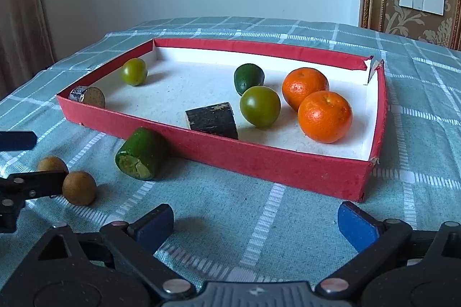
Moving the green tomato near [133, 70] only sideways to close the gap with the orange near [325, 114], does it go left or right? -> right
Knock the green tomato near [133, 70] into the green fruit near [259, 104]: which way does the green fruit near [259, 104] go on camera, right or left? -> right
